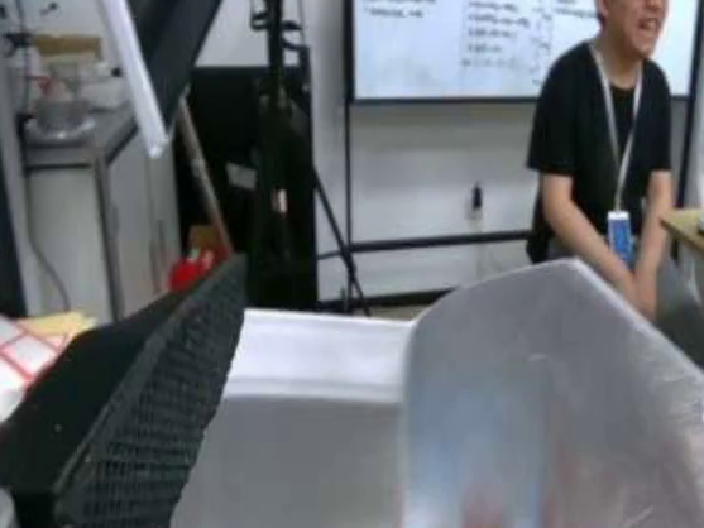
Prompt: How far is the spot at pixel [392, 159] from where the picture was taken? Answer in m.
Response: 2.6 m

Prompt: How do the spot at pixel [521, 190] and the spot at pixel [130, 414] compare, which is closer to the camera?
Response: The spot at pixel [130, 414]

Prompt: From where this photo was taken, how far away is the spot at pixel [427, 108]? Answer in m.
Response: 2.5 m

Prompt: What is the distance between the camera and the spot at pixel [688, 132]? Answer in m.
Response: 2.4 m

